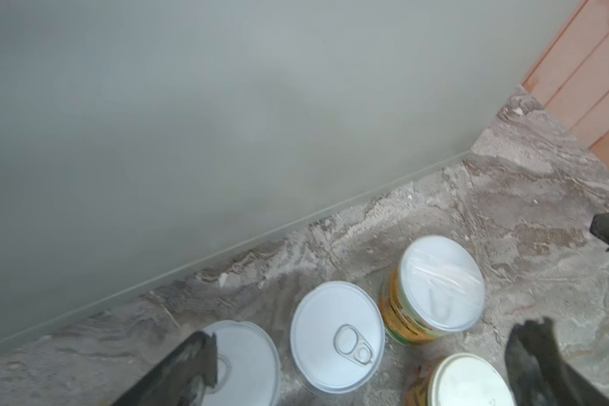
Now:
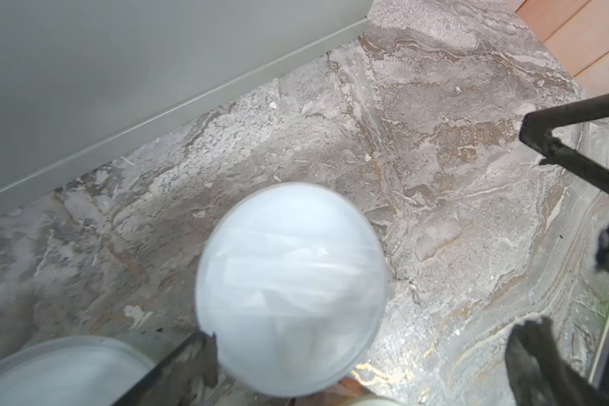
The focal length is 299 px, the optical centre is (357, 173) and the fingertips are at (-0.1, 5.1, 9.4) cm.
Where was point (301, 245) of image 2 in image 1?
[445, 264]
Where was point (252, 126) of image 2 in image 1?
[398, 207]
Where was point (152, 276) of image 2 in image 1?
[347, 278]
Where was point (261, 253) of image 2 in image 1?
[427, 263]
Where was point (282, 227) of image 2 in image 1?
[435, 254]
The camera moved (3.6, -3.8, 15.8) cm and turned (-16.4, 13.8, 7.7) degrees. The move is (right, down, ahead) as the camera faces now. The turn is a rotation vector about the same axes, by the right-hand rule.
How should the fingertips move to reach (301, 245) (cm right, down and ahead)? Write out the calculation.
In image 1: (445, 264)
Lens distortion: small, but non-square pixels can throw off triangulation
Depth ≈ 12.3 cm
Right of the camera ≈ -2.3 cm
Down from the camera ≈ 2.8 cm
Offset = (right, down, depth) - fingertips = (-2.3, 2.8, 12.3) - (-0.1, 5.1, 9.4) = (-2.2, -2.3, 2.9) cm
If I closed now, would that point be between the fingertips? no
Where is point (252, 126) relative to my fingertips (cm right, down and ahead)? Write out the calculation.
In image 1: (398, 207)
Lens distortion: small
Without the rotation = (398, 207) rotated by (16.4, -13.8, -7.7) degrees = (324, 120)
Disparity in x = 324 - 252 = 72 px
Pixels from centre = 324 - 357 = -33 px
Depth = (focal length · move right - pixels from centre · move ahead) / disparity = (299 · 3.6 - (-33) · 15.8) / 72 = (1076.4 - (-521.4)) / 72 = 1597.8 / 72 = 22.2 cm
Right of the camera ≈ -7.8 cm
Down from the camera ≈ -3.2 cm
Offset = (right, down, depth) - fingertips = (-7.8, -3.2, 22.2) - (-0.1, 5.1, 9.4) = (-7.7, -8.3, 12.8) cm
If I closed now, would that point be between the fingertips? no
